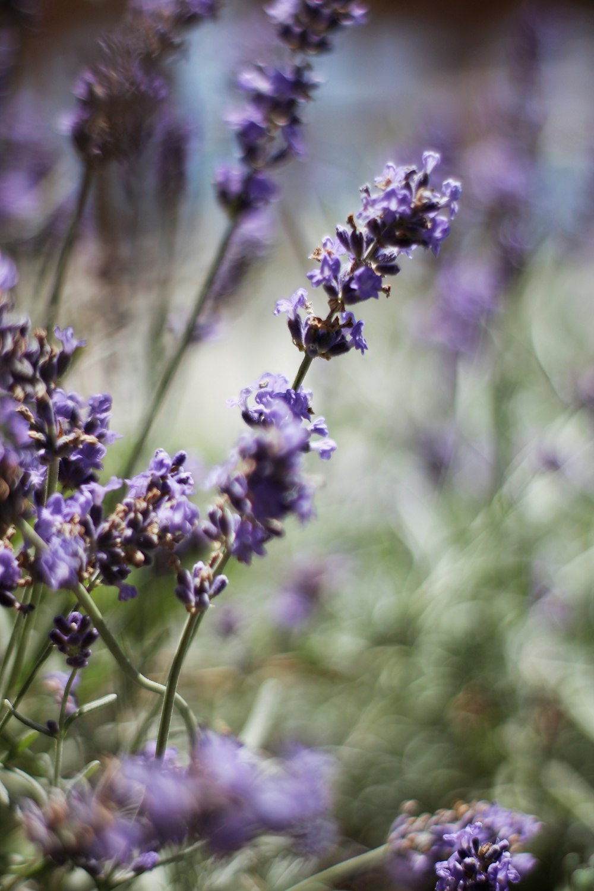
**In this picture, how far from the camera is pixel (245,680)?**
424 mm

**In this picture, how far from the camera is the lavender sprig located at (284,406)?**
210 mm

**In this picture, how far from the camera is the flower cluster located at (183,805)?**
192 mm

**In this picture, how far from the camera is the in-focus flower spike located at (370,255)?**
226 mm

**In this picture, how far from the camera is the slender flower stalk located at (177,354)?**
308 mm

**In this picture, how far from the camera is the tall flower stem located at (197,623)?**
219 mm

